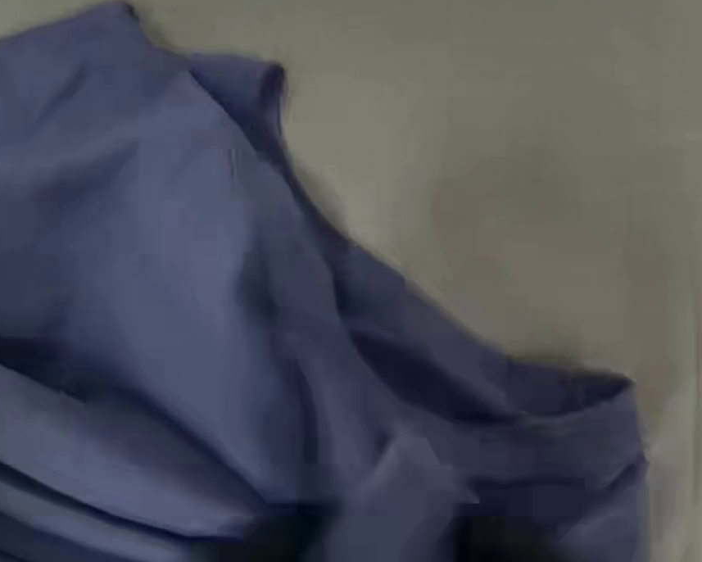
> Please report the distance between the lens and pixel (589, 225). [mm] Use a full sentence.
Pixel (589, 225) is at a depth of 146 millimetres.
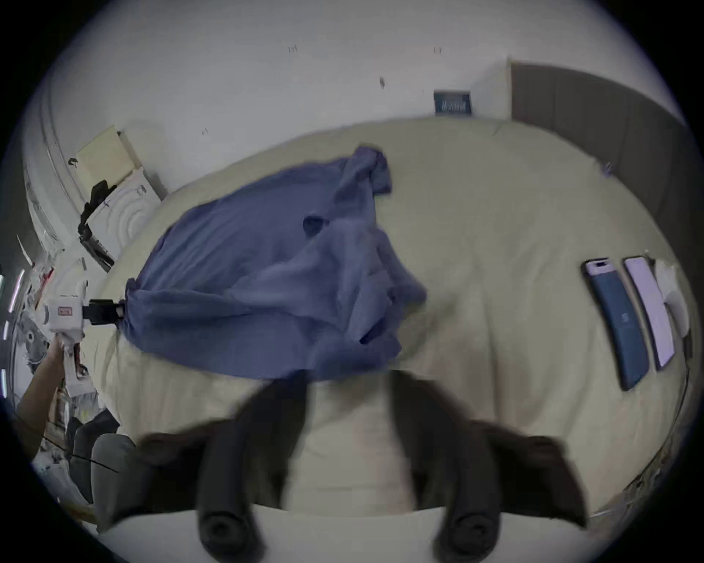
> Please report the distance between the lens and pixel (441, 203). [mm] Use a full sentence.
Pixel (441, 203) is at a depth of 237 millimetres.
